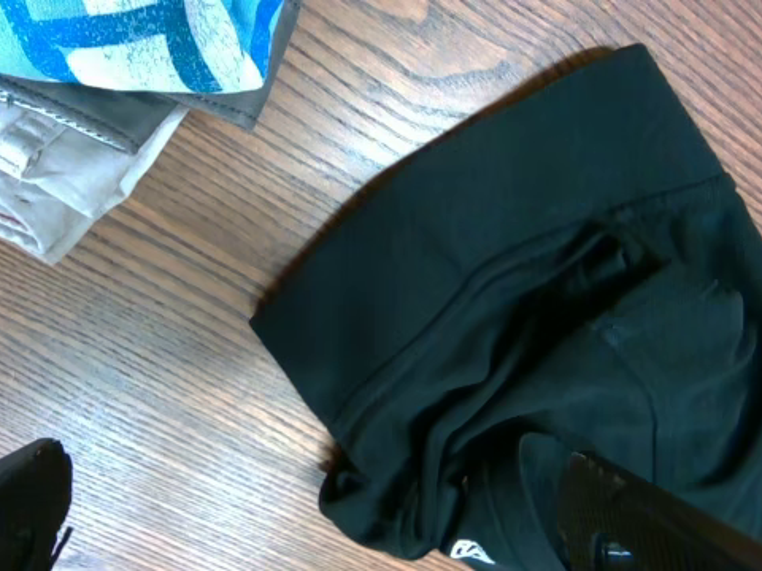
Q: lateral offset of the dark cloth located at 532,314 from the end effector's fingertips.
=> Taken left-right from the claw, the dark cloth located at 532,314 is located 9.0 centimeters to the right.
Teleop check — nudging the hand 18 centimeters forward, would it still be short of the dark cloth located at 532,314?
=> No.
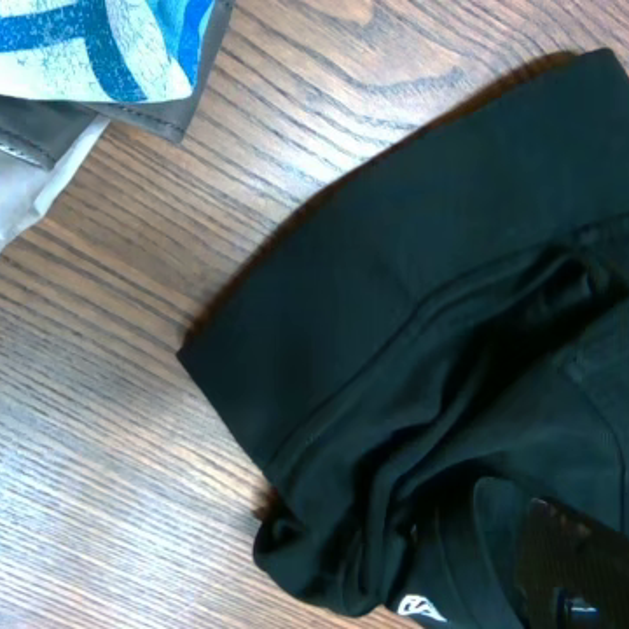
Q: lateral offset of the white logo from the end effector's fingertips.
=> Taken left-right from the claw, the white logo is located 6.2 centimeters to the right.
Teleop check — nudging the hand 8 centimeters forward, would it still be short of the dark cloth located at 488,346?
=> Yes.
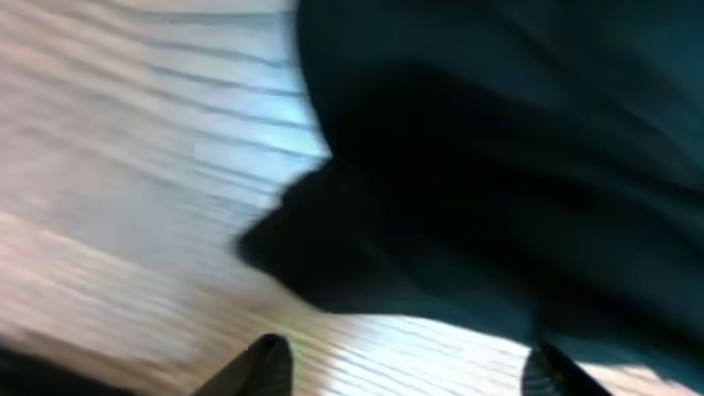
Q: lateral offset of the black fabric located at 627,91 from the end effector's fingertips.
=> Taken left-right from the claw, the black fabric located at 627,91 is located 4.8 centimeters to the right.
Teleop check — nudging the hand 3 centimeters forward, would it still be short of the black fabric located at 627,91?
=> Yes.
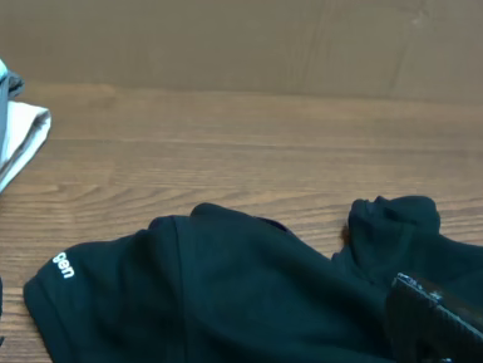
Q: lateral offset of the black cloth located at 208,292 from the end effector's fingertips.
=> Taken left-right from the claw, the black cloth is located 0.7 centimeters to the right.
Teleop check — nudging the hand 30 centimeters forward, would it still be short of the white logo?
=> No.
